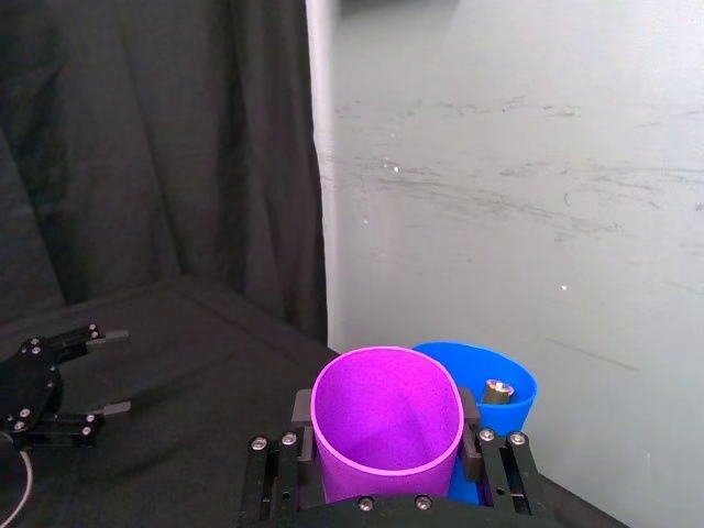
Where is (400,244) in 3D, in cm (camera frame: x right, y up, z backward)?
(9.6, 3.8, -83.6)

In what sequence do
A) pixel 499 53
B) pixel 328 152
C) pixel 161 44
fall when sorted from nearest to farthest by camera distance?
pixel 499 53, pixel 161 44, pixel 328 152

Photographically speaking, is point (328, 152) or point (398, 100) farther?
point (328, 152)

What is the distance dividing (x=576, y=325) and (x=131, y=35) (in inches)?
31.76

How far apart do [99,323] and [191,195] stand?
279 millimetres

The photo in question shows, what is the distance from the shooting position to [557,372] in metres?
0.660

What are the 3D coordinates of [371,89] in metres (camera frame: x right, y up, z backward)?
(0.036, 0.317, -0.782)

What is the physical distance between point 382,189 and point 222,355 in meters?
0.436

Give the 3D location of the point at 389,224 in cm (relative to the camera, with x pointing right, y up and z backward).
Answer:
(7.5, 7.7, -84.1)

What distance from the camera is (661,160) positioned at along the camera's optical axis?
0.490 meters

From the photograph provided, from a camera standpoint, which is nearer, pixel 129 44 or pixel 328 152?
pixel 129 44

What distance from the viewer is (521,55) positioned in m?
0.571

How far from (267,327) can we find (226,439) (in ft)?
0.737

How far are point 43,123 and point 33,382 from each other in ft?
1.620

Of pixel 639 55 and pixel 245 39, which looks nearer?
pixel 639 55

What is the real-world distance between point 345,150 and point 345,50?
7.23 inches

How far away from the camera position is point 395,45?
28.22 inches

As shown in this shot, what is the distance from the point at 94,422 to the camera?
31.4 centimetres

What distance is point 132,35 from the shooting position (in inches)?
26.60

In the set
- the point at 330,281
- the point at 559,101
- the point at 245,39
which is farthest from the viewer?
the point at 330,281

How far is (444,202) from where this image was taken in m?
0.731

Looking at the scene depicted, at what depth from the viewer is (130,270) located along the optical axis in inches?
31.10

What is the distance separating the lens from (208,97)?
767mm
